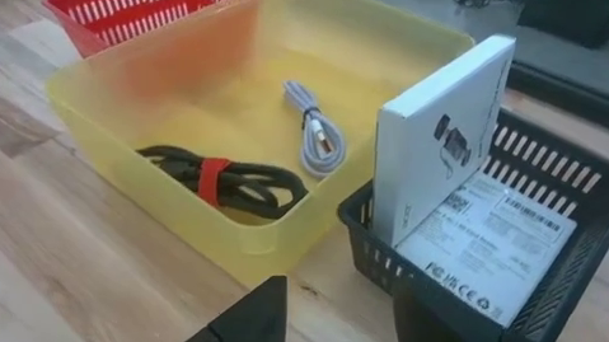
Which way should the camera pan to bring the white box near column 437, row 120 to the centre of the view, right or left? right
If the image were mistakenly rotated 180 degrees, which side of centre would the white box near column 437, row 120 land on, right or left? left
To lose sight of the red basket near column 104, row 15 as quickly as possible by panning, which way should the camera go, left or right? right
